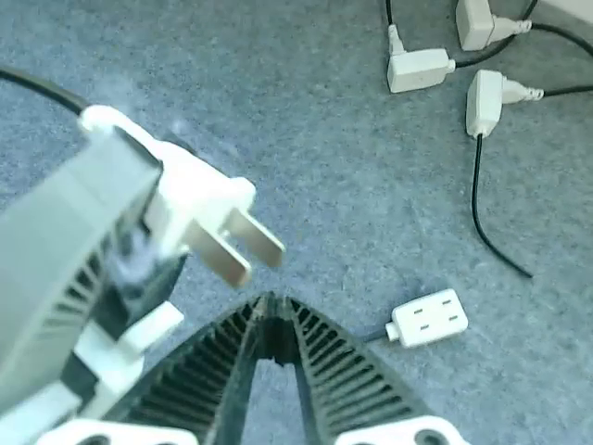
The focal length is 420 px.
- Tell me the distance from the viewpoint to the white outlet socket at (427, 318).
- That's 30.6 centimeters.
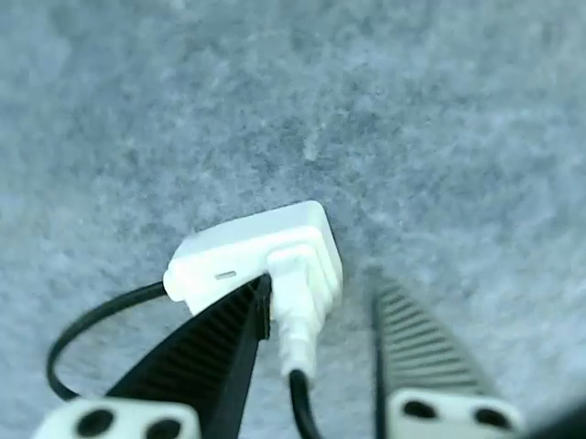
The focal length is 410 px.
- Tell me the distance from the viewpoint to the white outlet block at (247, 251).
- That's 11.8 centimeters.
